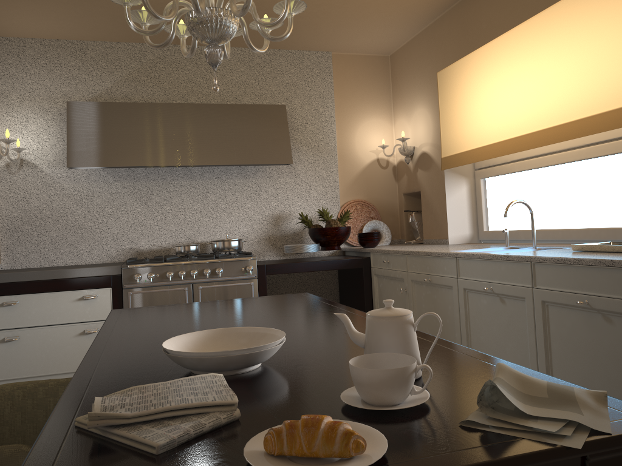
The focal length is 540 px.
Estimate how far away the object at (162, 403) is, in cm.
92.7
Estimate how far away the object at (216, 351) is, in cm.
125.0
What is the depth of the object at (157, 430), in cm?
89.1
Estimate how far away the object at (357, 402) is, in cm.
93.6
